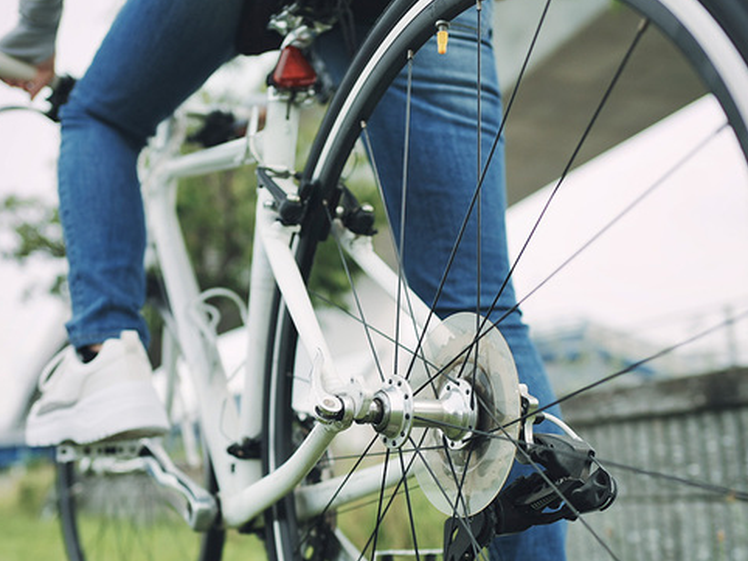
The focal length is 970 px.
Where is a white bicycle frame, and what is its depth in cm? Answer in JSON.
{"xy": [263, 292], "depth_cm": 115.3}
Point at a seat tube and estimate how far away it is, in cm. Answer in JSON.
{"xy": [267, 230], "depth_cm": 110.4}
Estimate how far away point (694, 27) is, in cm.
64.7
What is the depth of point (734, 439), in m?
1.77
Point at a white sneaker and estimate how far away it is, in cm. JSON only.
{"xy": [96, 397], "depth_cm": 124.6}
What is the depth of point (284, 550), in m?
1.11
